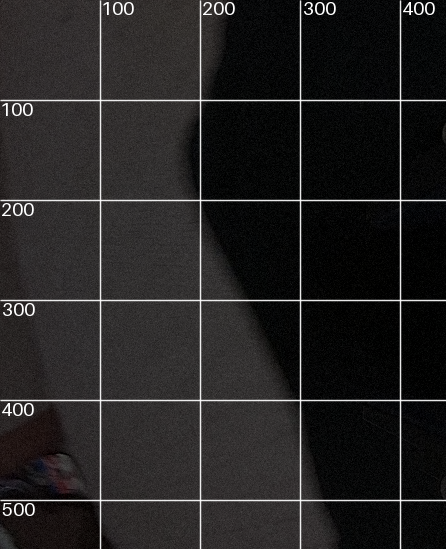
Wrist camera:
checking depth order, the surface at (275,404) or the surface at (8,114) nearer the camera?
surface at (275,404)
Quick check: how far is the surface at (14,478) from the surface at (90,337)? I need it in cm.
34.6
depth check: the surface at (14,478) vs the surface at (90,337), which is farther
surface at (14,478)
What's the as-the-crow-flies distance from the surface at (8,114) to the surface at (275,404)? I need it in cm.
38.6
